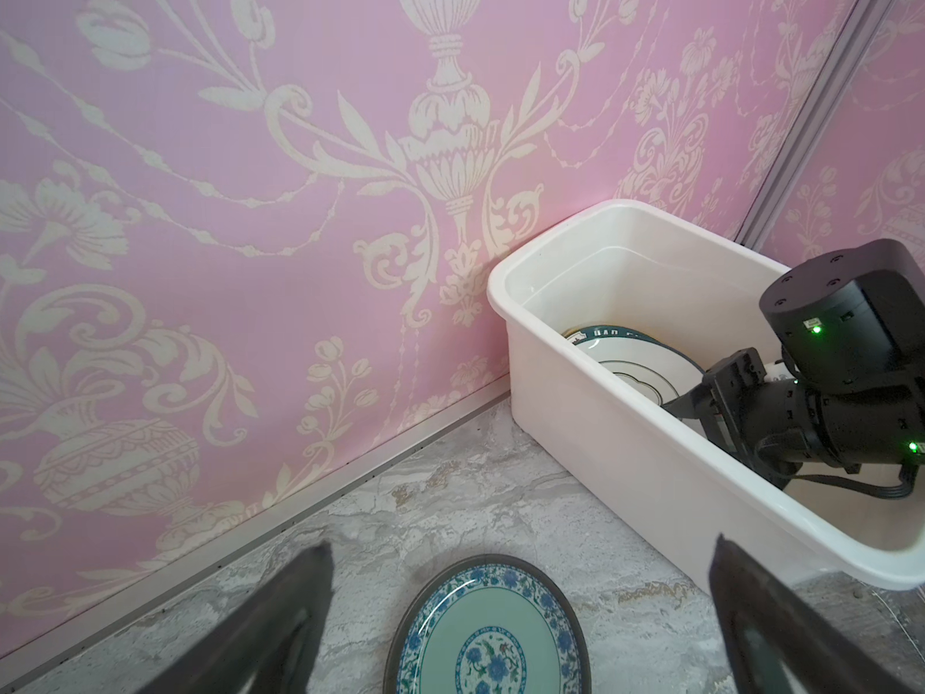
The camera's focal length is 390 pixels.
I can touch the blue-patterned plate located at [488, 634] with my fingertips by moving 0.024 metres to the left, 0.250 metres down and 0.120 metres forward.
